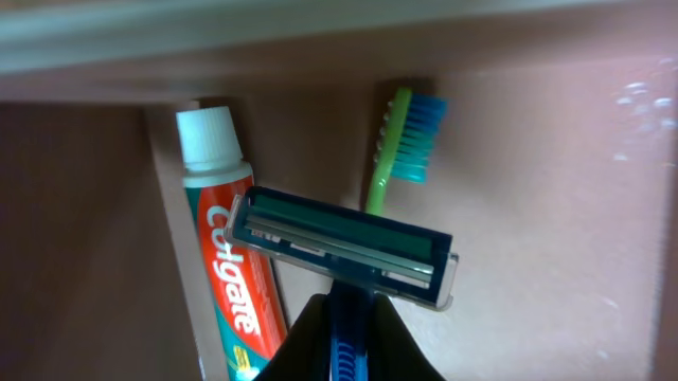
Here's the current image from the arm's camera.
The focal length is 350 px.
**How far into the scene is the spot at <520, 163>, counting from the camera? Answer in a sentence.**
From the lens, the spot at <520, 163> is about 123 mm away.

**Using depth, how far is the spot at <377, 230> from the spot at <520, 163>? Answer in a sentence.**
The spot at <377, 230> and the spot at <520, 163> sit about 71 mm from each other.

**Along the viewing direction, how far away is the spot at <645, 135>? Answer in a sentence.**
The distance from the camera to the spot at <645, 135> comes out to 119 mm.

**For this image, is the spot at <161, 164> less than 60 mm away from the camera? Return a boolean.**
false

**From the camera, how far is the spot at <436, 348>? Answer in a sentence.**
The distance between the lens and the spot at <436, 348> is 141 mm.

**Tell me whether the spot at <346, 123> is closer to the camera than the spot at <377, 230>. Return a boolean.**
false

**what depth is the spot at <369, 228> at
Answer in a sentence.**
The depth of the spot at <369, 228> is 83 mm.

